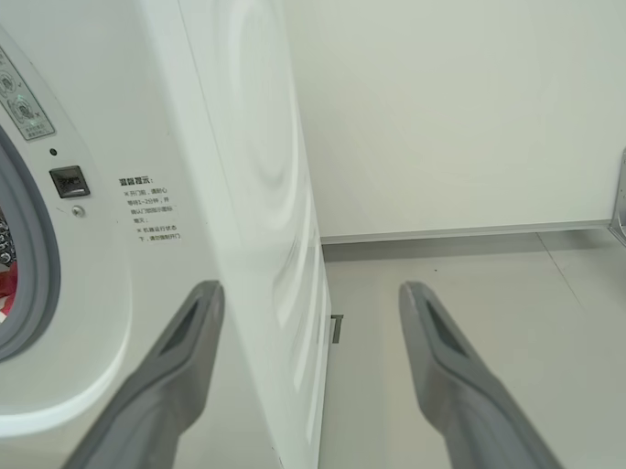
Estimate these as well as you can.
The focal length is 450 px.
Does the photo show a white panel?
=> Yes.
